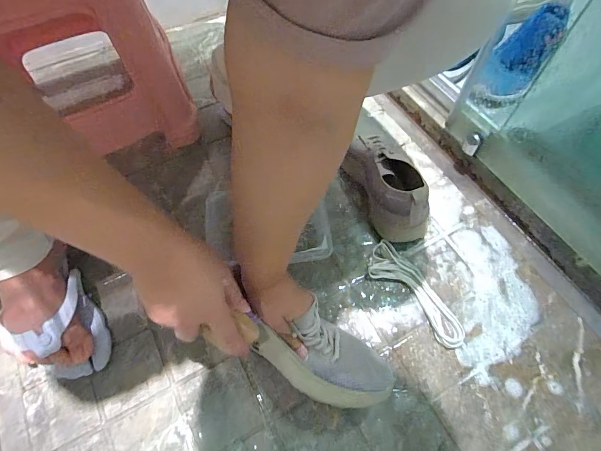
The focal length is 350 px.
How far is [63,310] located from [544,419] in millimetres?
638

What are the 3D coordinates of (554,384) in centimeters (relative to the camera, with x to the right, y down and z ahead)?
(33.8, 21.2, 46.6)

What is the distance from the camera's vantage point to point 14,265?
0.432m

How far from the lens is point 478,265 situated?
0.547 meters

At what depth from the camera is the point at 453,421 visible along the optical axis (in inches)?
17.46

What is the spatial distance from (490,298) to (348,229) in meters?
0.233

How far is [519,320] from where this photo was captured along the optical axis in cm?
50.3

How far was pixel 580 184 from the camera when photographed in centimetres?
51.2

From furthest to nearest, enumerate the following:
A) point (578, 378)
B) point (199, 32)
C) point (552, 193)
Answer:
point (199, 32), point (552, 193), point (578, 378)

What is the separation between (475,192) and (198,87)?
0.626 metres

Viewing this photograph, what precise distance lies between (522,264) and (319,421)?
15.45 inches

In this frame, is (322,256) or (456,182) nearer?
(322,256)

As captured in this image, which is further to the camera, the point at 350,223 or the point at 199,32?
the point at 199,32

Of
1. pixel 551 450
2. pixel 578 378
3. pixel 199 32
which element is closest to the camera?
pixel 551 450

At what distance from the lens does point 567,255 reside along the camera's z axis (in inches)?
21.07

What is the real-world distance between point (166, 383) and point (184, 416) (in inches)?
1.91

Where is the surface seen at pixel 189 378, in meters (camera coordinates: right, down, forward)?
(-0.148, 0.205, 0.468)

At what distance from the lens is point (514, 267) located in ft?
1.803

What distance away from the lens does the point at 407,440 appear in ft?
1.430

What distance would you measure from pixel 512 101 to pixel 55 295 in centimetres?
69.5

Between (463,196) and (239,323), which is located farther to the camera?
(463,196)

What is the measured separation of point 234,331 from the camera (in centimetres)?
37.1

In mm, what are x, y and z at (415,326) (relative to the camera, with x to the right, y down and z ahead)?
(165, 145, 501)
